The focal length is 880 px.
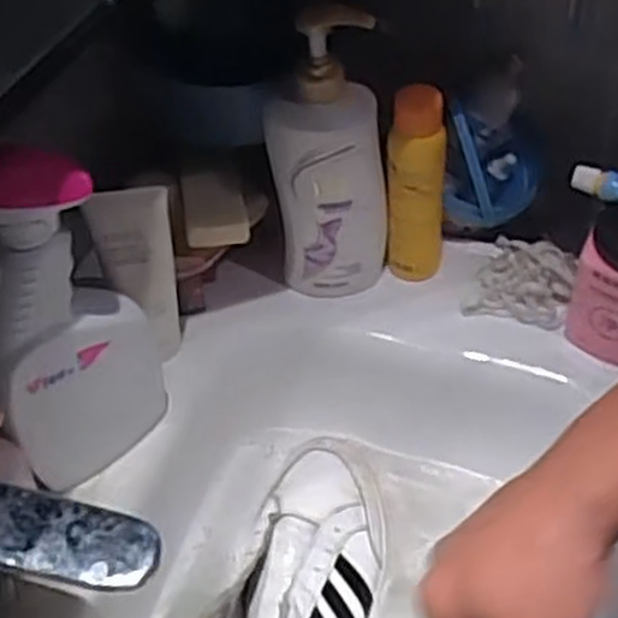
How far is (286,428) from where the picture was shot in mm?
749

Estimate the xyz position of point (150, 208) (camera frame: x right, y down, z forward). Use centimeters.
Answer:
(-10.7, -7.0, 60.2)

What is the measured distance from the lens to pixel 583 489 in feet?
1.306

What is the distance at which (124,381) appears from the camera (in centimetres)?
69.5

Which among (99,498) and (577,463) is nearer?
(577,463)

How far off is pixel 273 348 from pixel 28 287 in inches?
10.08

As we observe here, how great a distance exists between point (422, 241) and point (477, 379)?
4.76 inches

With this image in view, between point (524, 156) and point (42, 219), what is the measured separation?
1.524ft

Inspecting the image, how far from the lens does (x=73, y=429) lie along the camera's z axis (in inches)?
27.13

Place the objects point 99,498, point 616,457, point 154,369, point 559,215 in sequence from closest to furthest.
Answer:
point 616,457
point 99,498
point 154,369
point 559,215

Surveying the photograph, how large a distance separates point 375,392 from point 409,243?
12.6 cm

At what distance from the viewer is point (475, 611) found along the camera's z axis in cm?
42.0

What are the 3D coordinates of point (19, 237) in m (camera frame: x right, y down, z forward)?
(-0.158, -0.040, 0.487)

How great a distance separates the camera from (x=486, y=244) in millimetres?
754

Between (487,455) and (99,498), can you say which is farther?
(487,455)

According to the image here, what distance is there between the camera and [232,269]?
75.2cm

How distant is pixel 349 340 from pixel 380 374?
3.8 centimetres

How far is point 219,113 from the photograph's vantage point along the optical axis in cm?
68.4

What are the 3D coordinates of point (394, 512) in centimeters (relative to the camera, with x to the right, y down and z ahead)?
(6.9, 15.8, 70.8)

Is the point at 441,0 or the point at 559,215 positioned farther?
the point at 559,215

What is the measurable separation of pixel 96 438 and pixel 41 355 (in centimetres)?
17.5

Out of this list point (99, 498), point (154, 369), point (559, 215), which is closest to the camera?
point (99, 498)

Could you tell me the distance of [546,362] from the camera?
0.699m
